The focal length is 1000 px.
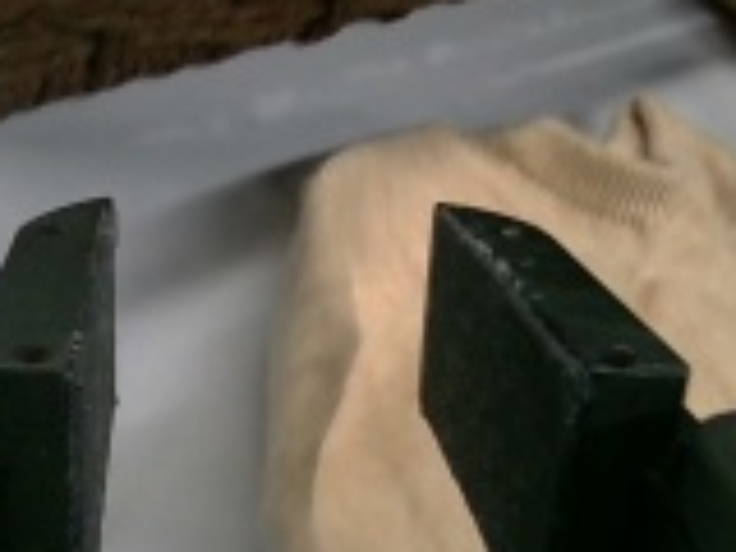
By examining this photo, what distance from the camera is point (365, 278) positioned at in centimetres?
13.9

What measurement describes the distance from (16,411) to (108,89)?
0.106m

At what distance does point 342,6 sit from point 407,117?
25 millimetres

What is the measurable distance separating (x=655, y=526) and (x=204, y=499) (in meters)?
0.068

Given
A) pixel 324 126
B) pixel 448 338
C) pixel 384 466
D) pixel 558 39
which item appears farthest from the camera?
pixel 558 39

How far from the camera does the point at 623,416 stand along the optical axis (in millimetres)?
77

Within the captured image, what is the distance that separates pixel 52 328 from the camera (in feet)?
0.248

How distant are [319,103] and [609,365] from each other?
12.6cm

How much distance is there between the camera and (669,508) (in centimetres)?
7.7

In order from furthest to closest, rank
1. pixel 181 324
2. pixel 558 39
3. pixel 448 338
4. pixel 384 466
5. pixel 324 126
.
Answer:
pixel 558 39, pixel 324 126, pixel 181 324, pixel 384 466, pixel 448 338

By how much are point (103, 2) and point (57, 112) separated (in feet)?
0.070

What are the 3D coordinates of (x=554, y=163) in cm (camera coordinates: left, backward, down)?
(-3.2, -19.0, -2.0)

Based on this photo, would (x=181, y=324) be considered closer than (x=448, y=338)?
No

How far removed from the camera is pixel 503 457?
0.291 feet

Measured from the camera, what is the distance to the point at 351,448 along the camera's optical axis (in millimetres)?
122

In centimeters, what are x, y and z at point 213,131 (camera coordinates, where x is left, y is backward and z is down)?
(2.7, -17.4, -2.5)

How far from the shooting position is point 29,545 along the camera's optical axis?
0.073 m

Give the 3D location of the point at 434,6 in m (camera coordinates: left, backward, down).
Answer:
(-0.014, -0.236, -0.062)

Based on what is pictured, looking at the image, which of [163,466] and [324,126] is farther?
[324,126]

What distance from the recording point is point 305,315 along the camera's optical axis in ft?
0.442

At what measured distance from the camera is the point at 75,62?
0.501 feet
